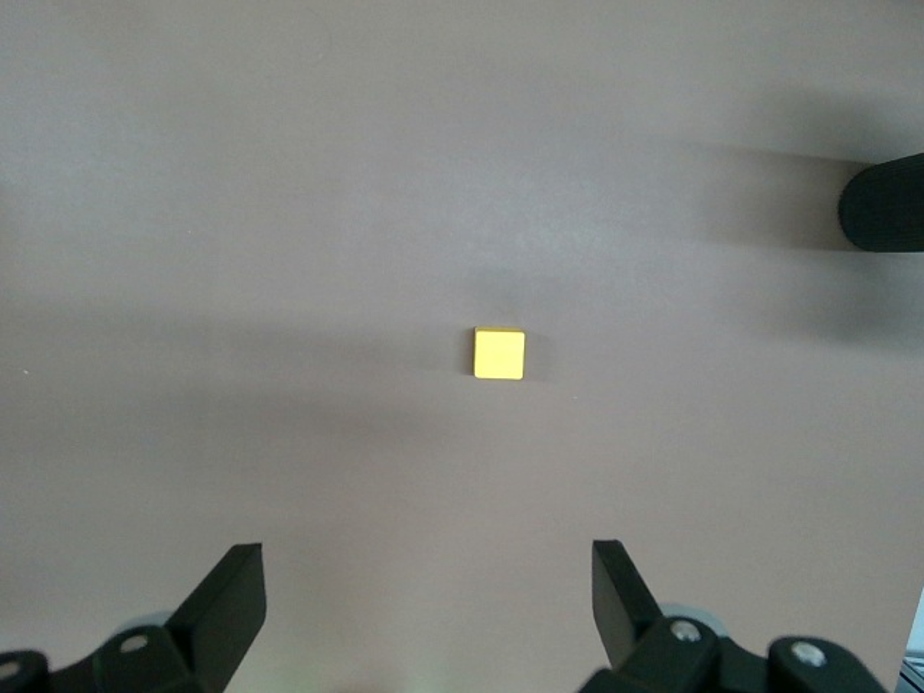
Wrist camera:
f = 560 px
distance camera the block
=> 0.582m.
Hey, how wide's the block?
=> 0.054m.
